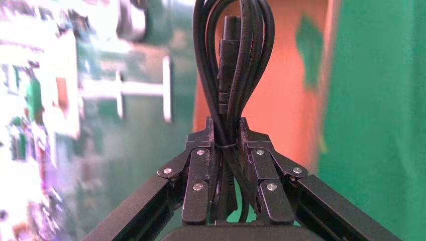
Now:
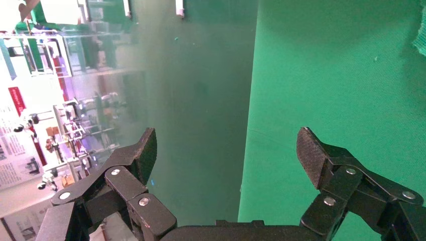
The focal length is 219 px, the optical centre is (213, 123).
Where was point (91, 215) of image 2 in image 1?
on the gripper
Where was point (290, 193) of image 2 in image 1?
out of view
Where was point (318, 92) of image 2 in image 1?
hidden
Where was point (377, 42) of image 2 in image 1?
hidden
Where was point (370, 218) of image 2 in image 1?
on the gripper
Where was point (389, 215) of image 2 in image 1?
on the gripper
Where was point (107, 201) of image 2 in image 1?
on the gripper
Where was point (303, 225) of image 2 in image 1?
on the gripper
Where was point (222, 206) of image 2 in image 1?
out of view
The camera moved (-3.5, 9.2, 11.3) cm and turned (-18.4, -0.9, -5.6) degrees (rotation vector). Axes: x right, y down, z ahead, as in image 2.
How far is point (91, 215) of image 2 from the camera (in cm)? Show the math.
Same point in image 1: it moves with the camera, so can't triangulate
Estimated depth ≈ 9.8 cm
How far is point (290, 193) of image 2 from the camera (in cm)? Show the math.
Same point in image 1: out of view, so can't triangulate
Estimated depth ≈ 29.8 cm
